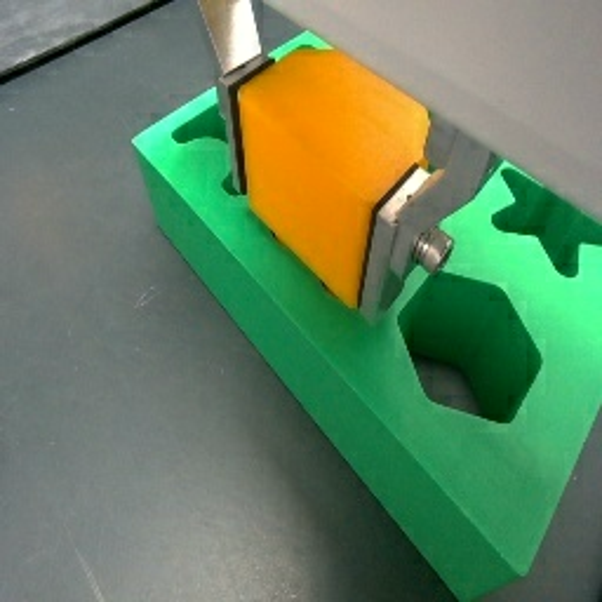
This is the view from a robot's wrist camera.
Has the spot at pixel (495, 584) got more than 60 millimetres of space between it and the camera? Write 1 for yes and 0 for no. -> 1
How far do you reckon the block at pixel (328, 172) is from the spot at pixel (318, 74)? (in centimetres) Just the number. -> 4.5
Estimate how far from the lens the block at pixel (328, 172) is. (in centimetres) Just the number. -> 12.0
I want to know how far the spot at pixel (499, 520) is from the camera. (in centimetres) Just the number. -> 11.2
